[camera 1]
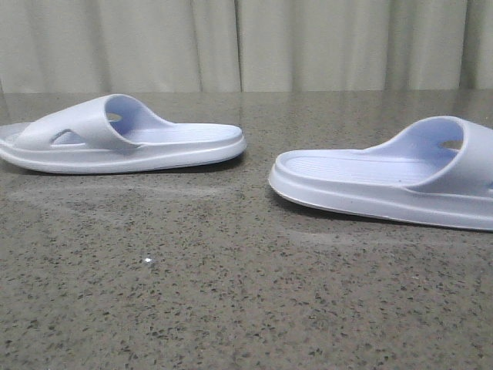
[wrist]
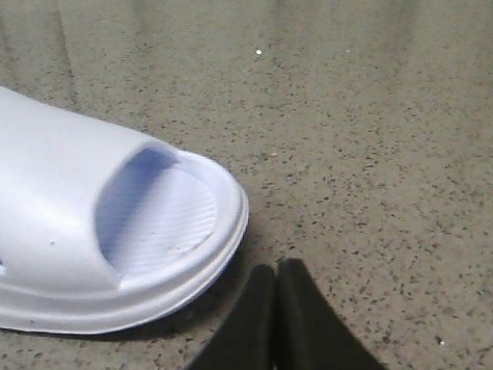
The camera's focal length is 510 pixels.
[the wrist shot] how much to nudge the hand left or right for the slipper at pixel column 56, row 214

left: 7.0cm

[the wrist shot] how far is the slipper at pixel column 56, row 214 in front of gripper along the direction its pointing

roughly 4.9cm

